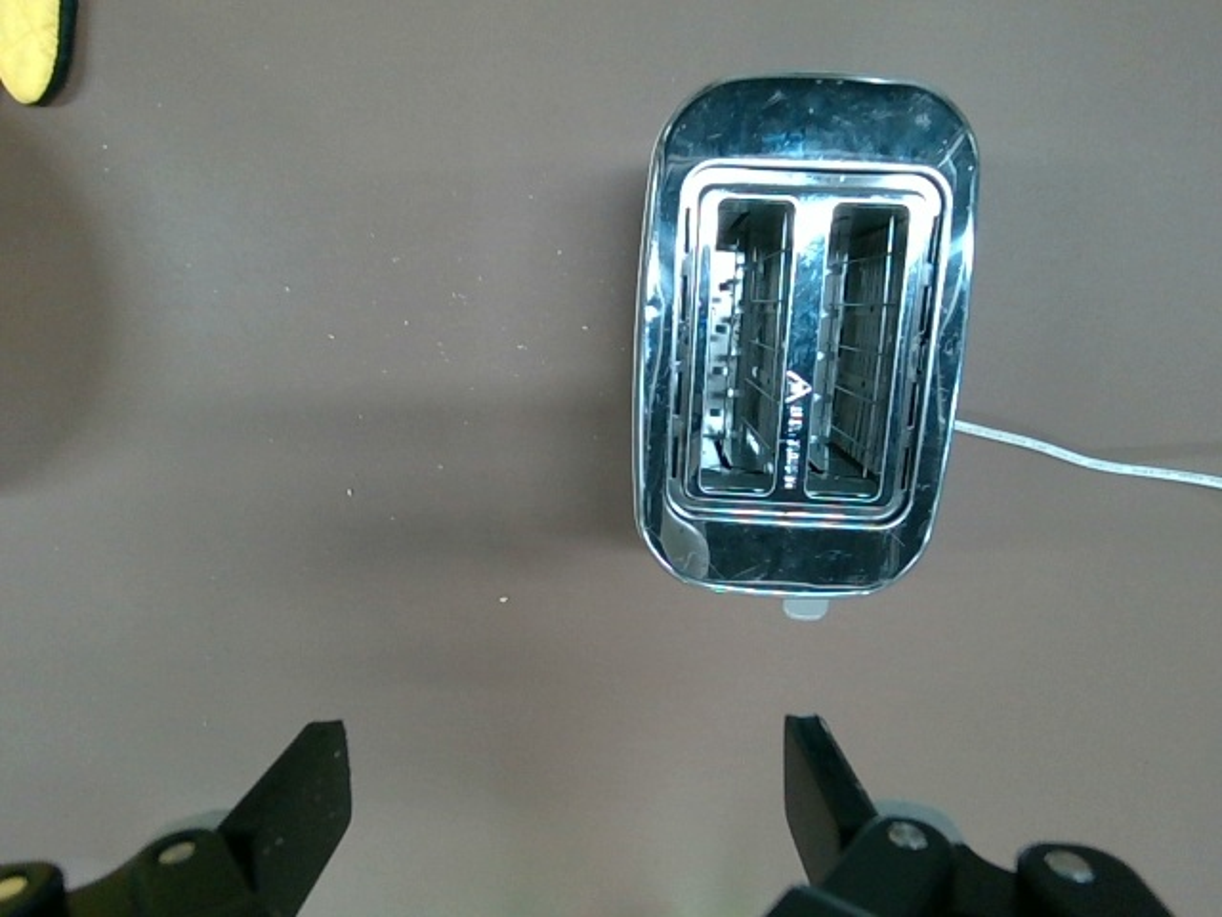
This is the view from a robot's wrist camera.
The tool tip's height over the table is 15.1 inches.
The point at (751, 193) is 6.9 inches above the table.
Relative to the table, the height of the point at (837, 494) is 6.6 inches.
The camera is 20.9 inches above the table.
